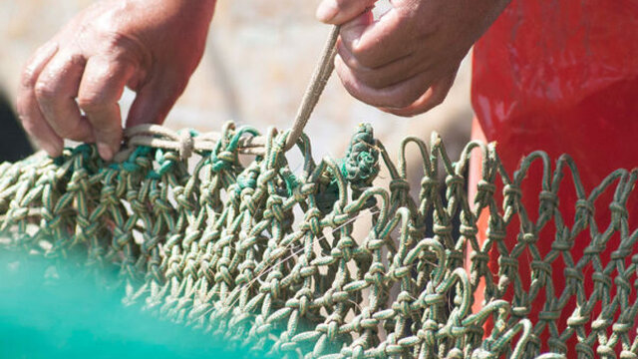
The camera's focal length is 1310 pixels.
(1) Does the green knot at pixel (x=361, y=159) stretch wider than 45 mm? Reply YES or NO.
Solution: NO.
